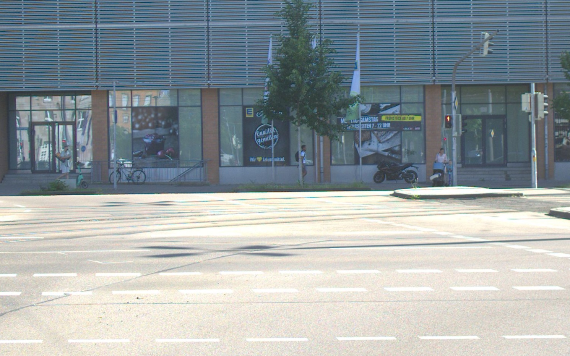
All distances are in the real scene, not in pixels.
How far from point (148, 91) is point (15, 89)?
637 cm

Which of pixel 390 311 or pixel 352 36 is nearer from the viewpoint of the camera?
pixel 390 311

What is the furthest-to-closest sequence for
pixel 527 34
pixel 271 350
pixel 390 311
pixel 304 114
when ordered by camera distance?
1. pixel 527 34
2. pixel 304 114
3. pixel 390 311
4. pixel 271 350

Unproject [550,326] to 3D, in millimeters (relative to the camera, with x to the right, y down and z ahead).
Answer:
(2290, 1276, 11330)

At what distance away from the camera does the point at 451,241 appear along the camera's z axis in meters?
19.9

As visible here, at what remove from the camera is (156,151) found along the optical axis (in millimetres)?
63313

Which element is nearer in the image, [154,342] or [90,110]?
[154,342]

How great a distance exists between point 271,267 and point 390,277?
1.74 metres

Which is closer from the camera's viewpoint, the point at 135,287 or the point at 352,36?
the point at 135,287

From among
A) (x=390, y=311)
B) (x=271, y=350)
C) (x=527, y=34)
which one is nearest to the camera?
(x=271, y=350)

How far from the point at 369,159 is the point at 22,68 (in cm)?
1725

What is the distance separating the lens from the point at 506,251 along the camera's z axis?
59.8 feet

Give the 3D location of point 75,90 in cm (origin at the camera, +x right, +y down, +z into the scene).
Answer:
(-1050, -434, 6539)

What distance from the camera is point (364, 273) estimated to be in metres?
15.1

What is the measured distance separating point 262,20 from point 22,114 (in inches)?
521

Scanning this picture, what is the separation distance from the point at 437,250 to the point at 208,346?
28.5ft

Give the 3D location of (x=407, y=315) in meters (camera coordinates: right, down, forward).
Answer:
(1.10, 1.23, 11.77)

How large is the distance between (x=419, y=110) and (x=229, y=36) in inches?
384

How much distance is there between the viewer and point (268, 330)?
10.9 metres

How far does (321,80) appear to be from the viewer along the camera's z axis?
62.4m

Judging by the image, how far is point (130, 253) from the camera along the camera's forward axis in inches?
686

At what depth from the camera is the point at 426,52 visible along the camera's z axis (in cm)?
6231

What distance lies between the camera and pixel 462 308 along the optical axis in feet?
40.1
